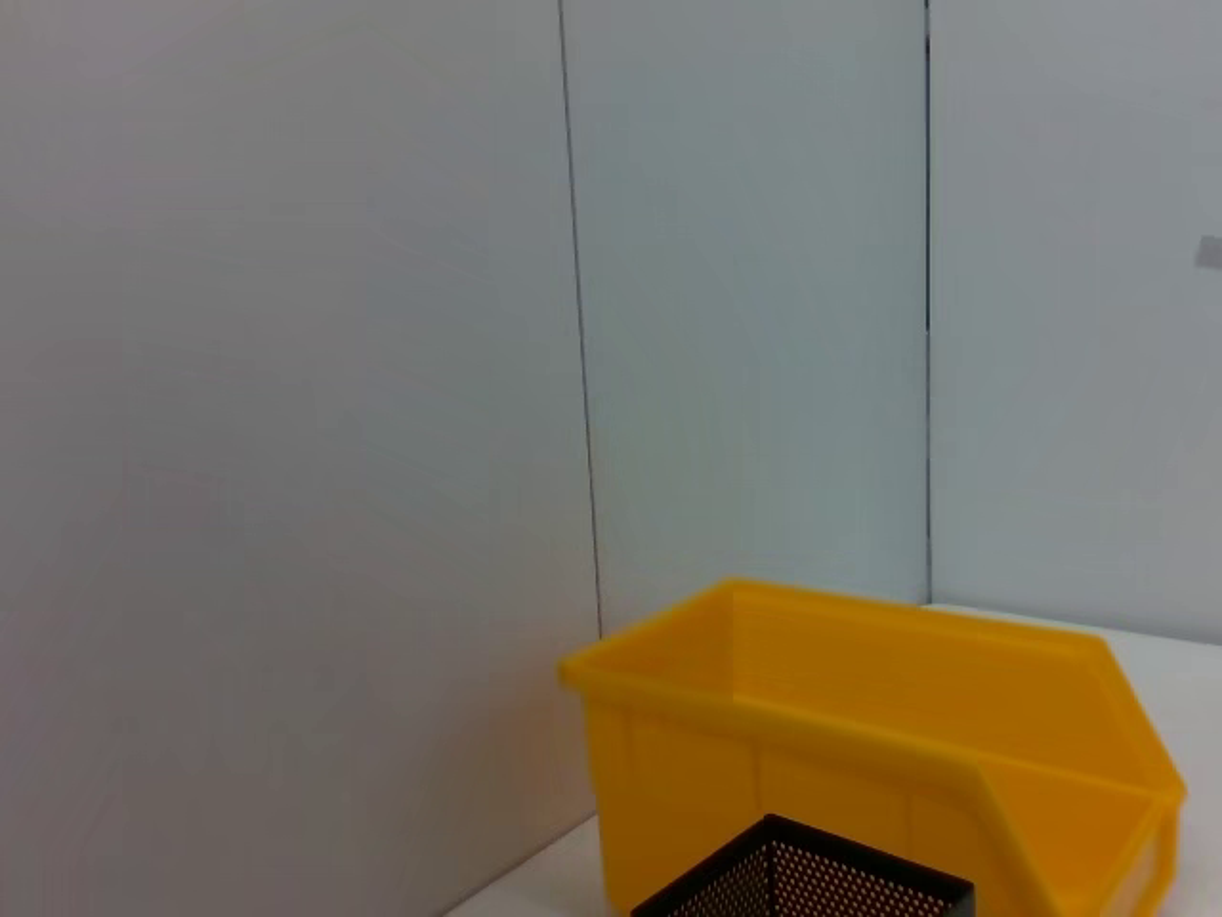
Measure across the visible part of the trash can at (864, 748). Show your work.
Real size ≈ 23.5 cm
Opposite edges: (589, 748), (1165, 748)
Size in the image = 1165 − 589 = 576 px
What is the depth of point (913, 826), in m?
0.403
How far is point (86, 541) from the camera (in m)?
0.382
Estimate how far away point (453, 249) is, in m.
0.496
